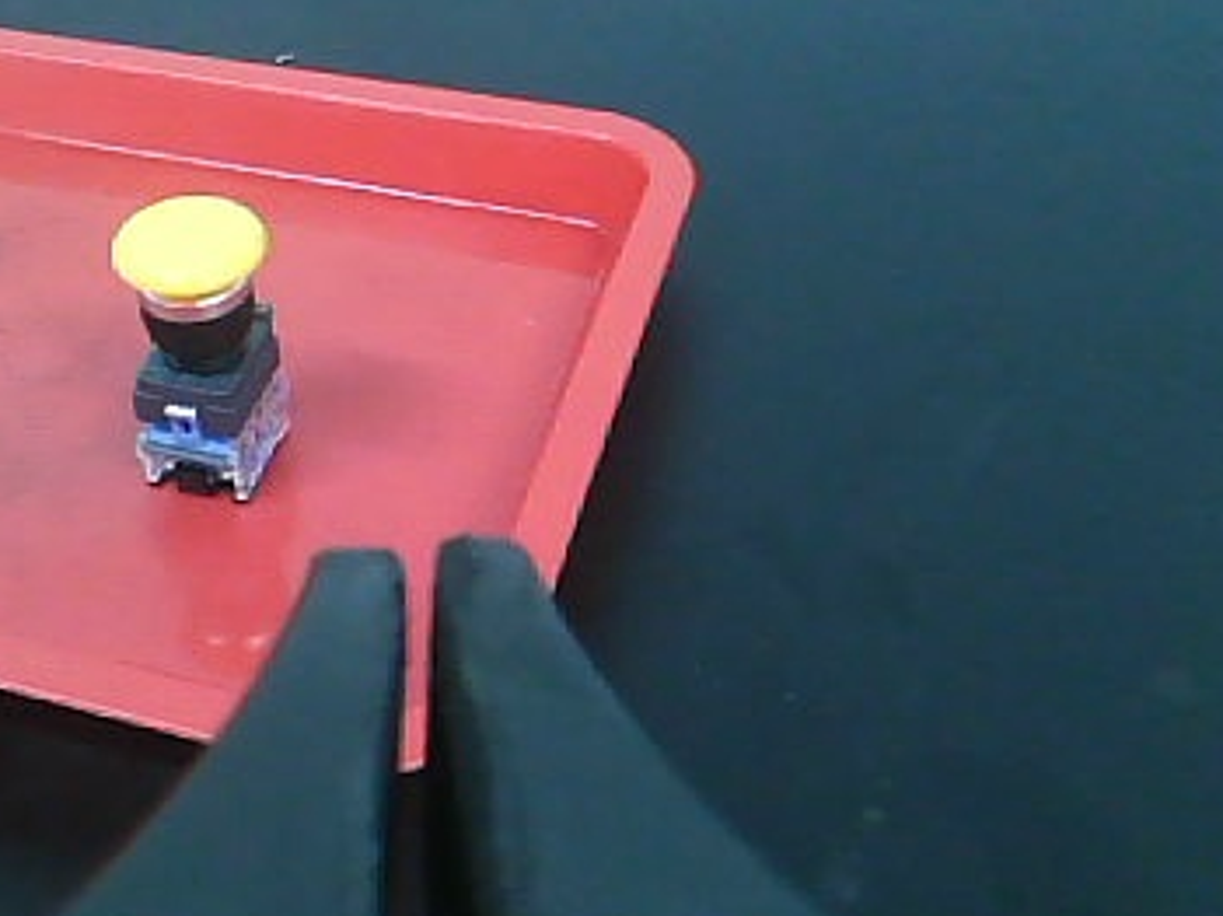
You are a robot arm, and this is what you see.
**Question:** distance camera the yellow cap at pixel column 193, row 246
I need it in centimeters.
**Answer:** Maybe 43.2 centimeters.

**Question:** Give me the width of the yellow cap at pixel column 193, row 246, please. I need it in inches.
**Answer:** 1.5 inches wide.

